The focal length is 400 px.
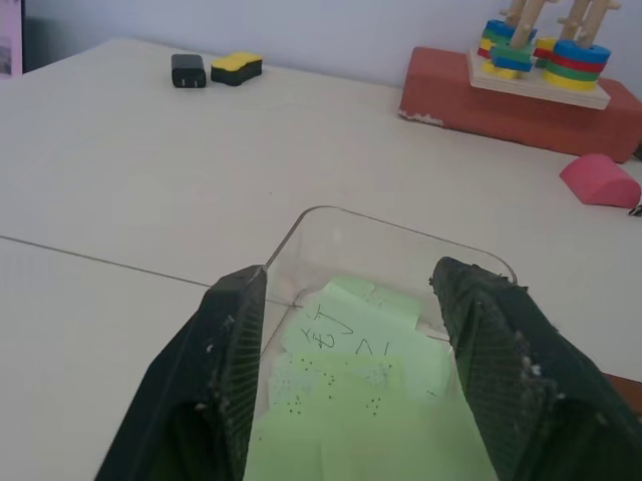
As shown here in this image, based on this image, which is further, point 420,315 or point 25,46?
point 25,46

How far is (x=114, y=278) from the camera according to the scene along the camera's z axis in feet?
0.851

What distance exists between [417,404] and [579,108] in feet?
1.514

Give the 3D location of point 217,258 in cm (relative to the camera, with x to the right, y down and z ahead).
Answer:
(-7.6, 1.1, 28.9)

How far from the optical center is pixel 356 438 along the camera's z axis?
19.2 centimetres

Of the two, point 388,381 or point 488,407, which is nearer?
point 488,407

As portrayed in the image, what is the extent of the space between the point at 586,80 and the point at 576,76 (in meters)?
0.013

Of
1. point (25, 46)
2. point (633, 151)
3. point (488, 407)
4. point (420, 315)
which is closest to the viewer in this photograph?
point (488, 407)

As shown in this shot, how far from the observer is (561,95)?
462 mm

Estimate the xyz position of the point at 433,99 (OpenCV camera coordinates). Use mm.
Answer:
(149, -190, 519)

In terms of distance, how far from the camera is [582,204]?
427 millimetres

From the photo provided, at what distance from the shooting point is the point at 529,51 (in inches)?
17.96

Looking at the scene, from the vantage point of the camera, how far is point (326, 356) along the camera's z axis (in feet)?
0.759

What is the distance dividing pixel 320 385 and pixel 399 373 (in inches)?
1.86

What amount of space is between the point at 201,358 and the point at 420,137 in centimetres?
49.1

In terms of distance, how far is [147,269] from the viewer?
27.0 centimetres

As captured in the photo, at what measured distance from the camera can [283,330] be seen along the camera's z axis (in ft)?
0.806

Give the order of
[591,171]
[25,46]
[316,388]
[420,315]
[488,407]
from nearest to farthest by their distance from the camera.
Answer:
[488,407] < [316,388] < [420,315] < [591,171] < [25,46]

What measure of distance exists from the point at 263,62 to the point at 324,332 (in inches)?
21.71

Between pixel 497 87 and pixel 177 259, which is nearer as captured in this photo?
pixel 177 259

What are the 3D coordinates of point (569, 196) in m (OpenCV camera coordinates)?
(0.278, -0.052, 0.437)

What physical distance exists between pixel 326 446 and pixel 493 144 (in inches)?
18.00

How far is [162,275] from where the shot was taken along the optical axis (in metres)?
0.269
